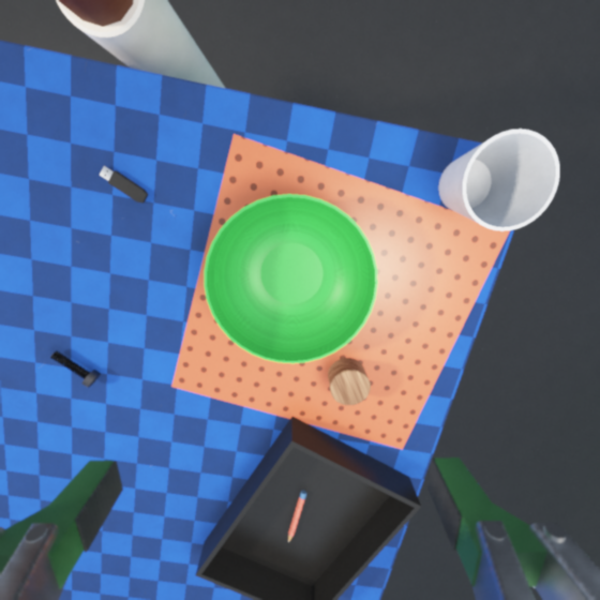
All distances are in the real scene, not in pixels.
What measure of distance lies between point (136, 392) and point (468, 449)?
5.386 ft

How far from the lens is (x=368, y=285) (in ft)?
1.280

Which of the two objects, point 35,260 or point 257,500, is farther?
point 257,500

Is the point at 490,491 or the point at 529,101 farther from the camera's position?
the point at 490,491

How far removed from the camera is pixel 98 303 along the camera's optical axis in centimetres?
44.0

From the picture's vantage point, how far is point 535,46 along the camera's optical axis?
115.5 cm

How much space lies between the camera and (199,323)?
44.7 centimetres

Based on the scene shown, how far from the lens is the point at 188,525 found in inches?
21.56

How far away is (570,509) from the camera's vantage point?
1.737m

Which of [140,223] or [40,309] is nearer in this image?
[140,223]

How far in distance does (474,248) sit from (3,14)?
1.612m

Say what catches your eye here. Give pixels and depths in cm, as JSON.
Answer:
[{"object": "plug", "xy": [124, 184], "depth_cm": 39.1}, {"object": "bowl", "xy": [290, 279], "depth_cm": 42.8}, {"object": "bin", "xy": [324, 525], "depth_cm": 54.5}, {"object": "bolt", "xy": [76, 369], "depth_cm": 45.0}, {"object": "cup", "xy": [503, 180], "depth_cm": 37.8}, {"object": "cylinder", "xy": [348, 381], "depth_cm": 43.4}]

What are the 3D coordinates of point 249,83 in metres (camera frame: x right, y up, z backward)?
(-0.174, 0.742, -1.179)

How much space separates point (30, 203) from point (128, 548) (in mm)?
541

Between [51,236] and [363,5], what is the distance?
123.3 cm

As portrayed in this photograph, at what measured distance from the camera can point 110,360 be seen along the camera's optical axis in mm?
463

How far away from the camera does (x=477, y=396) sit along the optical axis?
1.543 m

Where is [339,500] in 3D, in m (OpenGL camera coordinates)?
(0.060, -0.309, -0.531)
